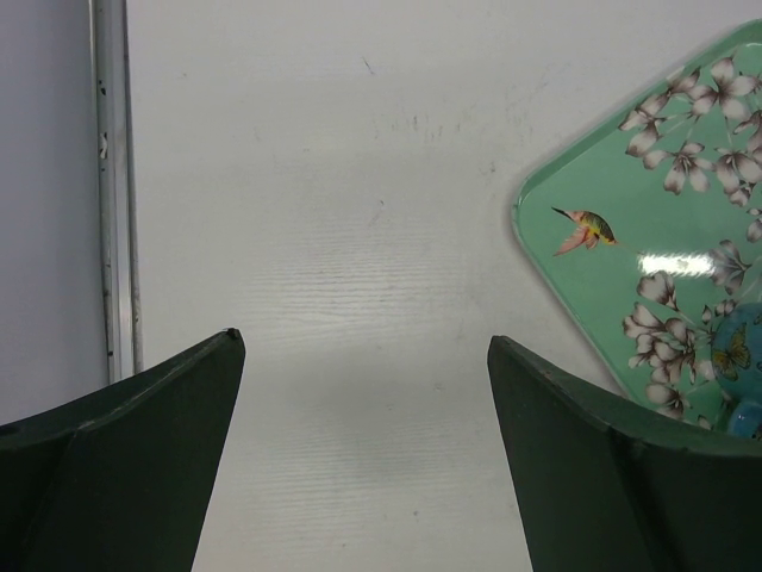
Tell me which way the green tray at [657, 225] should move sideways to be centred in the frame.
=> Left.
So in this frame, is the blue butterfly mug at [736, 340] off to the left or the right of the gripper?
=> Right.
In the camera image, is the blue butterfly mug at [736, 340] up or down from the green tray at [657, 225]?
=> Down.
